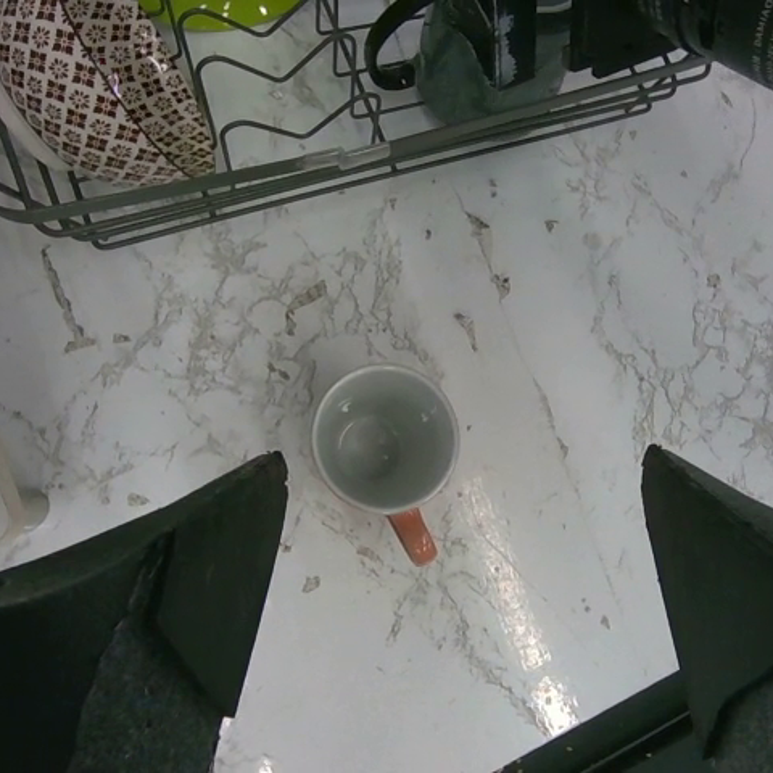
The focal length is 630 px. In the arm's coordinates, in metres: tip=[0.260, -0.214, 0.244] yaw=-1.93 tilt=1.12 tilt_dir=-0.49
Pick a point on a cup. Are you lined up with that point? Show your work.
Cup: pixel (384, 434)
Going straight down, the gripper lands at: (387, 500)
Offset right in the image ≈ 0.007 m
Offset up in the image ≈ 0.042 m
Image right, in the arm's axes = (cos(yaw), sin(yaw)) = (cos(-1.93), sin(-1.93)) = (-0.352, -0.936)
Image up, in the arm's axes = (-sin(yaw), cos(yaw)) = (0.936, -0.352)
Move = offset right × image right + offset up × image up = 0.007 × (-0.352, -0.936) + 0.042 × (0.936, -0.352) = (0.037, -0.021) m
Goal = tip + move = (0.260, -0.214) + (0.037, -0.021) = (0.297, -0.235) m
Length of the move = √(0.037² + (-0.021)²) = 0.043 m
Lined up (within 0.02 m)? 0.043 ≥ 0.02, so no
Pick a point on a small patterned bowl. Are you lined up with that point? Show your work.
Small patterned bowl: pixel (86, 71)
Going straight down, the gripper lands at: (387, 500)
Offset right in the image ≈ -0.129 m
Offset up in the image ≈ 0.164 m
Image right, in the arm's axes = (cos(yaw), sin(yaw)) = (cos(-1.93), sin(-1.93)) = (-0.352, -0.936)
Image up, in the arm's axes = (-sin(yaw), cos(yaw)) = (0.936, -0.352)
Move = offset right × image right + offset up × image up = -0.129 × (-0.352, -0.936) + 0.164 × (0.936, -0.352) = (0.199, 0.063) m
Goal = tip + move = (0.260, -0.214) + (0.199, 0.063) = (0.459, -0.151) m
Length of the move = √(0.199² + 0.063²) = 0.209 m
Lined up (within 0.02 m)? 0.209 ≥ 0.02, so no
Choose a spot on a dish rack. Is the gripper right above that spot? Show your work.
Dish rack: pixel (301, 124)
Going straight down, the gripper lands at: (387, 500)
Offset right in the image ≈ -0.051 m
Offset up in the image ≈ 0.237 m
Image right, in the arm's axes = (cos(yaw), sin(yaw)) = (cos(-1.93), sin(-1.93)) = (-0.352, -0.936)
Image up, in the arm's axes = (-sin(yaw), cos(yaw)) = (0.936, -0.352)
Move = offset right × image right + offset up × image up = -0.051 × (-0.352, -0.936) + 0.237 × (0.936, -0.352) = (0.240, -0.036) m
Goal = tip + move = (0.260, -0.214) + (0.240, -0.036) = (0.500, -0.250) m
Length of the move = √(0.240² + (-0.036)²) = 0.243 m
Lined up (within 0.02 m)? 0.243 ≥ 0.02, so no
